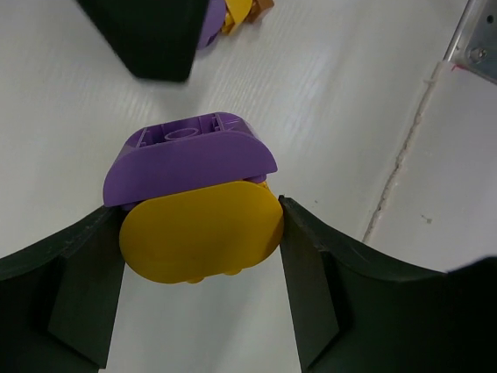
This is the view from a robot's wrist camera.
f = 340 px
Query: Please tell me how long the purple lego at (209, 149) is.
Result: Roughly 5.2 cm.
